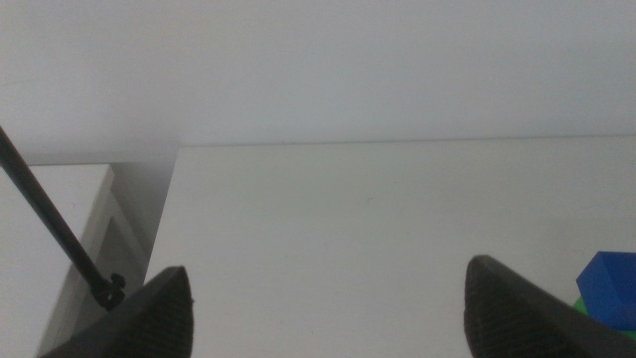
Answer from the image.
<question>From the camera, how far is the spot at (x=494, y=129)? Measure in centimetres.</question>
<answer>Around 69.1 cm</answer>
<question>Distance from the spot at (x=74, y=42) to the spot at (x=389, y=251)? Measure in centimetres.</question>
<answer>Around 48.4 cm</answer>
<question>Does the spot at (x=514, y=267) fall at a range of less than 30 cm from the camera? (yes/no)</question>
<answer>No</answer>
